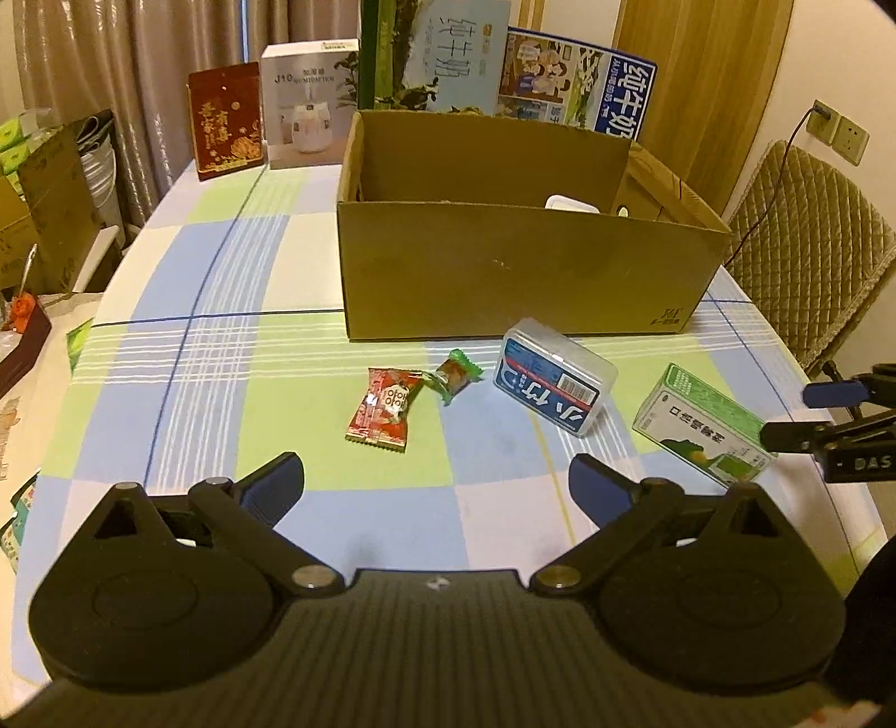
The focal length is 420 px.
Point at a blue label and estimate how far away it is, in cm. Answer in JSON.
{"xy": [554, 381], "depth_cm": 28.7}
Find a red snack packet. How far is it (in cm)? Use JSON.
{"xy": [384, 409], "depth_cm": 29.1}
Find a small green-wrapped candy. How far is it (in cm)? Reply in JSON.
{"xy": [454, 376], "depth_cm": 31.8}
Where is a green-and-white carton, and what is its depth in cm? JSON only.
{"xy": [705, 425], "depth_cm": 26.1}
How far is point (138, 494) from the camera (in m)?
0.074
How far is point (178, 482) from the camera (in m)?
0.244
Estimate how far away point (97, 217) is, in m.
0.997
